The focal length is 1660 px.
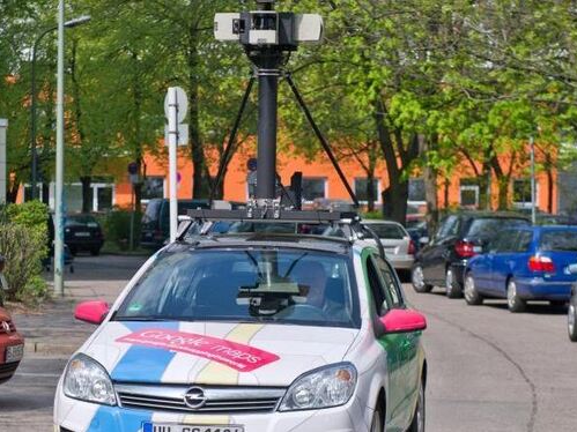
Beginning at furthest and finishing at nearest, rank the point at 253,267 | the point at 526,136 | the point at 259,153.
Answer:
the point at 526,136 → the point at 259,153 → the point at 253,267

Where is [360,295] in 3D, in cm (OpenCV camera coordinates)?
(40, 45, 935)

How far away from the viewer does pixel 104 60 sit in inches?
2026

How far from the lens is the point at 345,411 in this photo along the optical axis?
27.0 ft

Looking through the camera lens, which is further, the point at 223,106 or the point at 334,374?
the point at 223,106

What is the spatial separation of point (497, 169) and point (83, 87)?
16.2 m

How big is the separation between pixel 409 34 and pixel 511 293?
275 inches

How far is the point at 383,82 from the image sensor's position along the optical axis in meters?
38.5

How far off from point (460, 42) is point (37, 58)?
35.2m

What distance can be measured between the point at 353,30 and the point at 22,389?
854 inches

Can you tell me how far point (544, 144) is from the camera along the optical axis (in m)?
45.8

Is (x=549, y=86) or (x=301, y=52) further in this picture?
(x=301, y=52)

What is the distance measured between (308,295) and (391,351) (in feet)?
1.88

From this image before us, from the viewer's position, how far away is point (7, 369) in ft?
43.2

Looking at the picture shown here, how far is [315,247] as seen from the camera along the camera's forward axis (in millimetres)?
9827

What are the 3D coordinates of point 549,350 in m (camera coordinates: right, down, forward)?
(3.32, 1.71, 20.97)

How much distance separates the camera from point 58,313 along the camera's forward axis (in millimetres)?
24877

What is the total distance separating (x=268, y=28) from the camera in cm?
1785

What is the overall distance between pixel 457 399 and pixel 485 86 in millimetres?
18235

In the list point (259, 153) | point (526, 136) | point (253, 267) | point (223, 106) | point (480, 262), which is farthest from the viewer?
point (223, 106)

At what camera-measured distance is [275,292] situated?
9463mm

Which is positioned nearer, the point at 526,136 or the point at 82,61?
the point at 526,136

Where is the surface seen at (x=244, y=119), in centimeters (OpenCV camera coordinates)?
(-132, -291, 4987)
